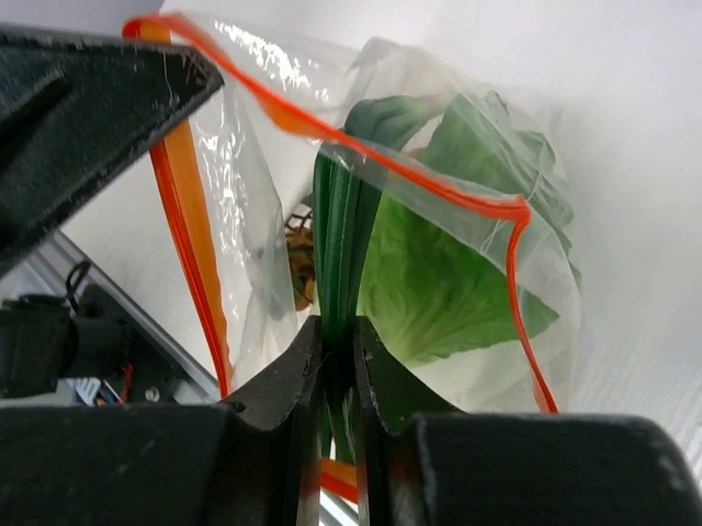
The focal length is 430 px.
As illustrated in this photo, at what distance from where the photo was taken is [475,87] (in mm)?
323

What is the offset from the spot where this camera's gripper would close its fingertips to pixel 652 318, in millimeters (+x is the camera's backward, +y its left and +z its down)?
(-100, -181, 10)

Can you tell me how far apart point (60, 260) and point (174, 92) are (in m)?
0.576

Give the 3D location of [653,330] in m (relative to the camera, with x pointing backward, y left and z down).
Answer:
(-0.248, -0.177, 0.037)

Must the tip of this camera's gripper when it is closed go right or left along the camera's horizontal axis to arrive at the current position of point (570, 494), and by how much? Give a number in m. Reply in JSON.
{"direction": "right", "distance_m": 0.019}

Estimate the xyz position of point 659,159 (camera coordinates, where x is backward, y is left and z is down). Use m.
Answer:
(-0.262, -0.191, -0.066)

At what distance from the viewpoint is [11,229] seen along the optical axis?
0.107m

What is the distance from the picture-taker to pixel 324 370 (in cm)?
12.4

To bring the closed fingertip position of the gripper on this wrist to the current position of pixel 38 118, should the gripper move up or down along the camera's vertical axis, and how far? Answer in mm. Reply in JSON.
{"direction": "up", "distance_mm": 57}

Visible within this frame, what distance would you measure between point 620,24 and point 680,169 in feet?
0.362

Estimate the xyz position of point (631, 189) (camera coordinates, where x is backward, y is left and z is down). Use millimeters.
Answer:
(-267, -176, -49)

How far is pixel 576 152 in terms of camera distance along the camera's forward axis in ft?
0.938

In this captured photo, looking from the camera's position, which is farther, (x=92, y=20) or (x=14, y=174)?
(x=92, y=20)

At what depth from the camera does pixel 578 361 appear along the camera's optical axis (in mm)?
263

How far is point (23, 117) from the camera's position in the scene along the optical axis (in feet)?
0.339

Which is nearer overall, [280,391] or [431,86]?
[280,391]

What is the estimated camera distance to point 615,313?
10.18 inches

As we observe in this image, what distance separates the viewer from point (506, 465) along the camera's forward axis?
31mm

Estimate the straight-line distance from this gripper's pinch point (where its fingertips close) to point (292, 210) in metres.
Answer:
0.259

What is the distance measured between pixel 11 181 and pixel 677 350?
12.20 inches

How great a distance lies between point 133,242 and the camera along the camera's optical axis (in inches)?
19.78

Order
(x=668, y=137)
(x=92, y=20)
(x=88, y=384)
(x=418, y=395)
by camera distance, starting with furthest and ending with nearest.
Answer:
(x=92, y=20)
(x=88, y=384)
(x=668, y=137)
(x=418, y=395)

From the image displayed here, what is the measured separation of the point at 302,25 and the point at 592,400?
417 millimetres

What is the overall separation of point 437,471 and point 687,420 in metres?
0.276

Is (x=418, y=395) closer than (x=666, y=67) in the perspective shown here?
Yes

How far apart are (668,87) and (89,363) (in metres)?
0.523

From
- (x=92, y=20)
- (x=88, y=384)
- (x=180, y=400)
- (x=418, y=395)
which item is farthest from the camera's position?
(x=92, y=20)
